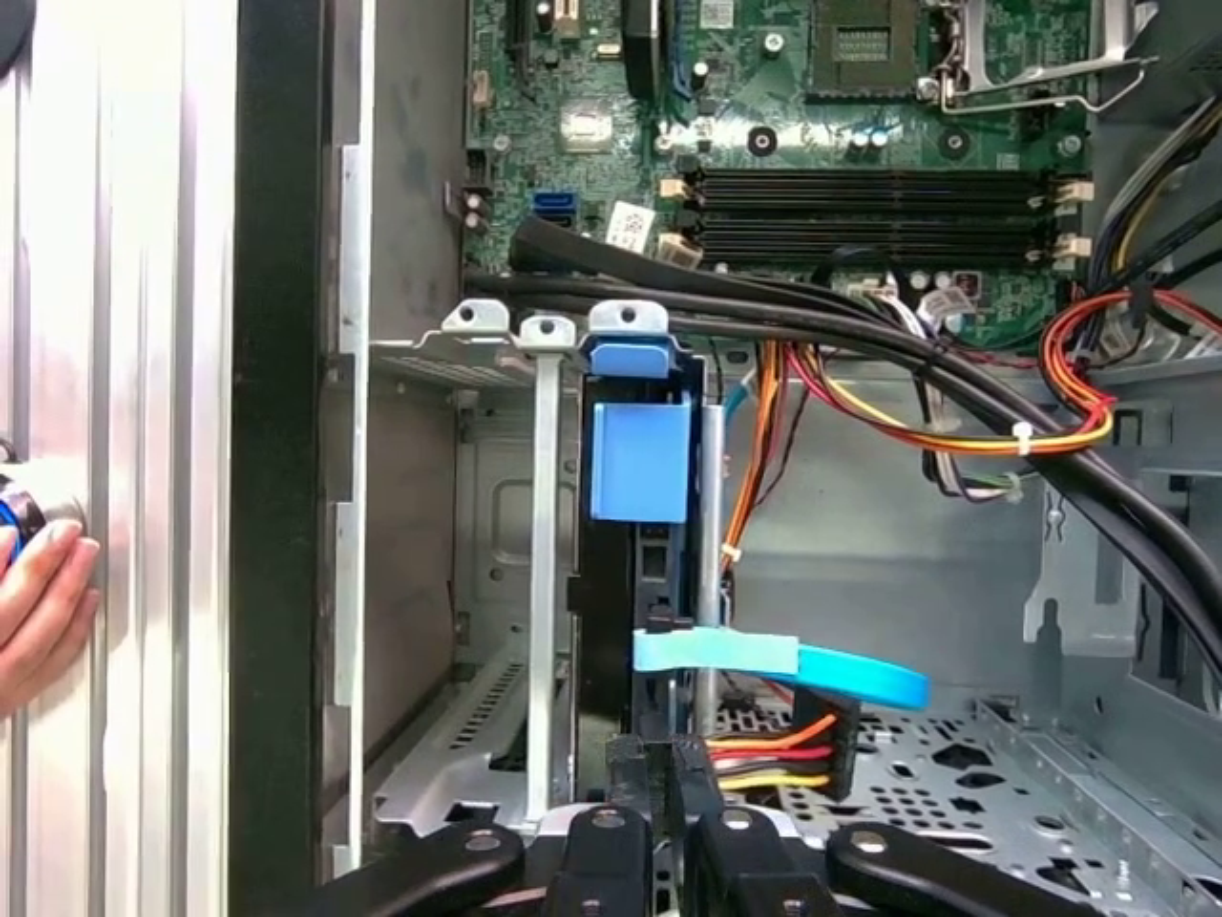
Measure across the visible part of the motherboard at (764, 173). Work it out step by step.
Actual size ≈ 24.3 cm
Endpoints: (468, 173), (1089, 173)
Size in the image = 1089 - 468 = 621 px
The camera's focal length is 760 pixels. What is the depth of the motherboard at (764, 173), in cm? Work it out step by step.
Distance = focal length × actual size / size in the image = 760 × 24.3 / 621 = 29.7 cm
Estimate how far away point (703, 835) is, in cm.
10.9
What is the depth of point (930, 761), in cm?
26.9
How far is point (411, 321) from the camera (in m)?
0.260
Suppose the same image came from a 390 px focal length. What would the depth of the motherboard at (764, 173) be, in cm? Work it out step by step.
Distance = focal length × actual size / size in the image = 390 × 24.3 / 621 = 15.3 cm
